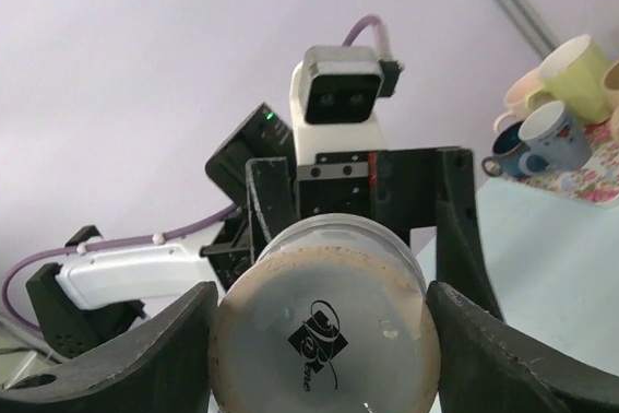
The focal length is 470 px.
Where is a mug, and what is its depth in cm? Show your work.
Location: (554, 137)
Edge pixels: (535, 110), (578, 169)
Span in pixels = sqrt((578 - 535)**2 + (169 - 110)**2) = 73 px
Actual span ~ 10.1 cm
Depth = focal length * actual span / span in pixels = 470 * 10.1 / 73 = 65.0 cm
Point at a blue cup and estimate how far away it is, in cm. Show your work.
Location: (512, 161)
Edge pixels: (497, 138), (523, 177)
Span in pixels = sqrt((523 - 497)**2 + (177 - 138)**2) = 47 px
Actual span ~ 7.7 cm
Depth = focal length * actual span / span in pixels = 470 * 7.7 / 47 = 77.0 cm
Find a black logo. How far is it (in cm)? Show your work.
Location: (319, 341)
Edge pixels: (299, 353), (345, 338)
Span in pixels = sqrt((345 - 299)**2 + (353 - 338)**2) = 48 px
Actual span ~ 1.3 cm
Depth = focal length * actual span / span in pixels = 470 * 1.3 / 48 = 12.7 cm
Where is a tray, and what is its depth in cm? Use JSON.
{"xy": [618, 168], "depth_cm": 60.0}
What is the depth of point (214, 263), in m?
0.401
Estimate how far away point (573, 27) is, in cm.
76.3
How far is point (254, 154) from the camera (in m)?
0.338
